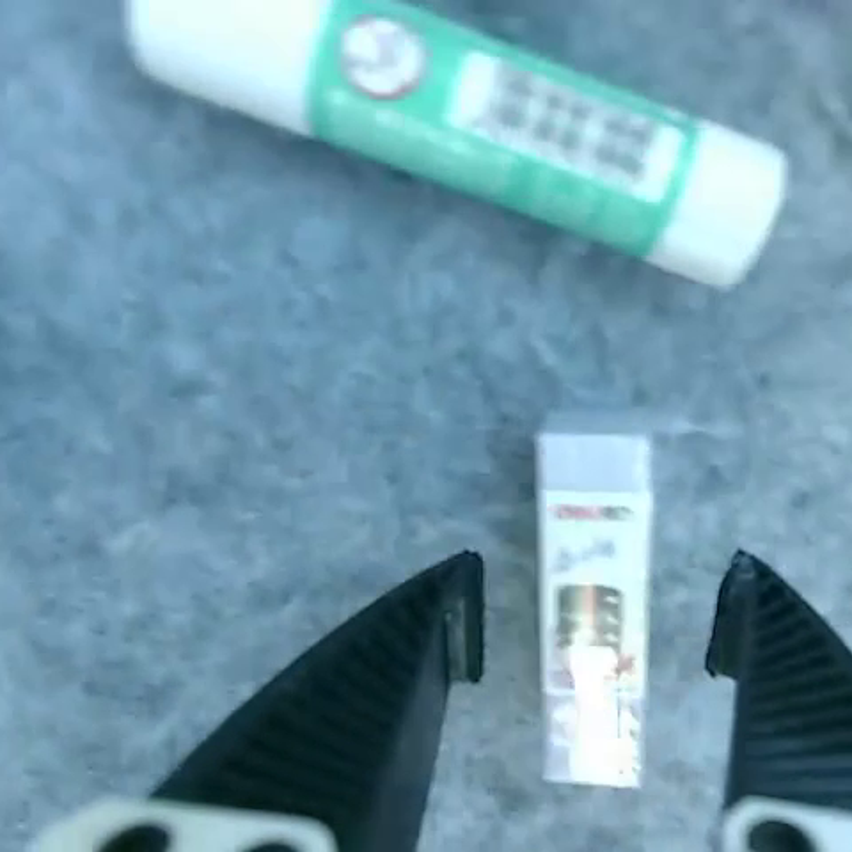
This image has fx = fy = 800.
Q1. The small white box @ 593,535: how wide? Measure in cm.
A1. 1.6 centimeters.

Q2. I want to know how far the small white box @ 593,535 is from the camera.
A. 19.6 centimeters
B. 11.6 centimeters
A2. B

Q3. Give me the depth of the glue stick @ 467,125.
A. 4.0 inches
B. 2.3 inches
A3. A

